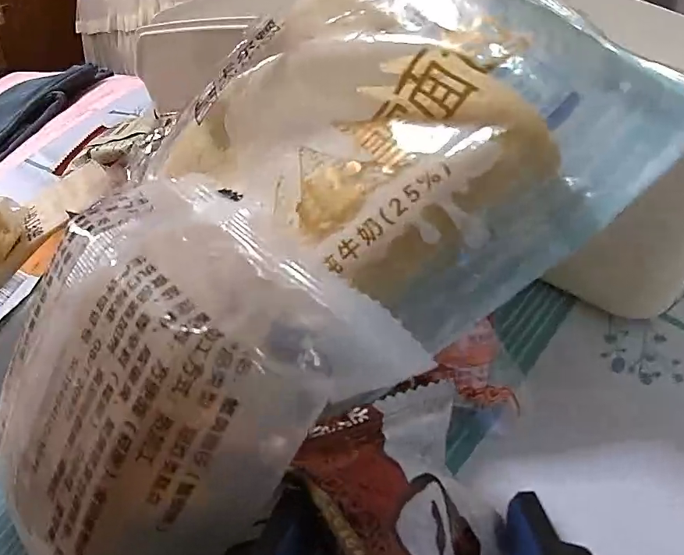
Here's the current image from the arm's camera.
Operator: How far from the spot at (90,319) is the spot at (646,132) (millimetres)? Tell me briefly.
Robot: Around 120 millimeters.
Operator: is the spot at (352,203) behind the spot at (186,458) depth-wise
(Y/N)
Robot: Y
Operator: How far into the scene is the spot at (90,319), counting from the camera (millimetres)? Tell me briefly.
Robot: Maybe 88 millimeters.
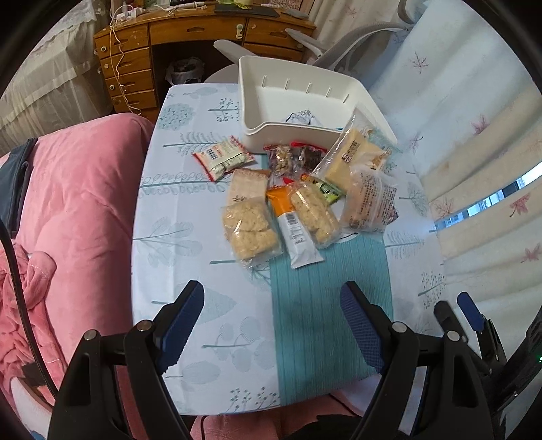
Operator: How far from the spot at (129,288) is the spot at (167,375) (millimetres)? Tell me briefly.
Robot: Around 341 millimeters.
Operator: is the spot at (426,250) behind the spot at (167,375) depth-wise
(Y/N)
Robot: Y
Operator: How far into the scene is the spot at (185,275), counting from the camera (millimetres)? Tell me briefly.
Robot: Maybe 272 millimeters.
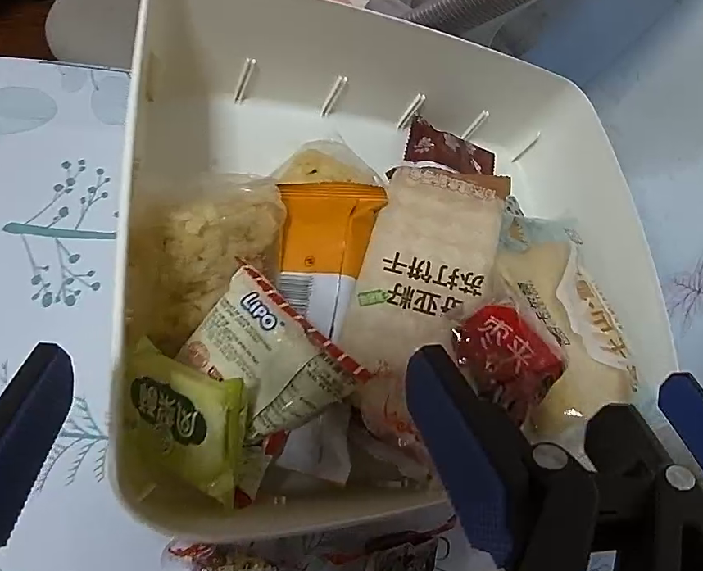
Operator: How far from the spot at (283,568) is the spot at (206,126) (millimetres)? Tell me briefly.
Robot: Around 240 millimeters.
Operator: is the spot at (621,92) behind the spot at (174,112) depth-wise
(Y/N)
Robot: Y
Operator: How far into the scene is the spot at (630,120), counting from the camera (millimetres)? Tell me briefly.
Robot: Maybe 437 millimeters.
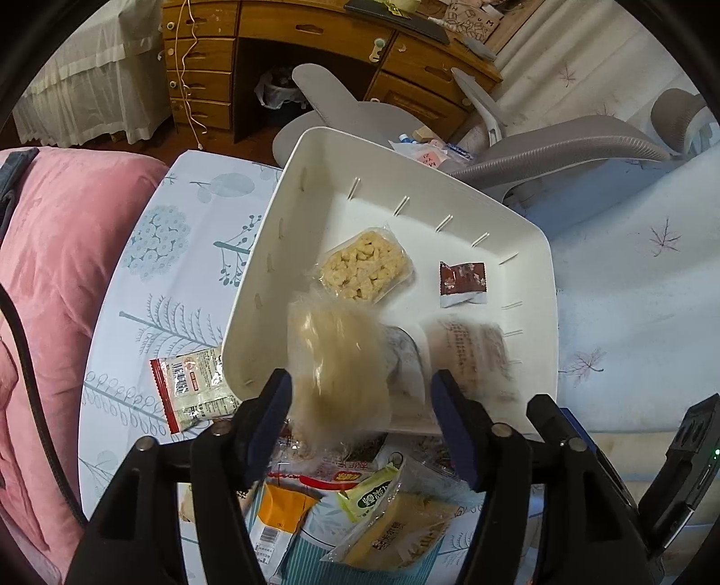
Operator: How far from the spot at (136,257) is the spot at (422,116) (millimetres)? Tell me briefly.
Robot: Around 942 millimeters.
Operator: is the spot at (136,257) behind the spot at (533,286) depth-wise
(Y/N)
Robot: N
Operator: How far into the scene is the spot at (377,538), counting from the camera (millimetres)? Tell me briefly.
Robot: Maybe 193 millimeters.
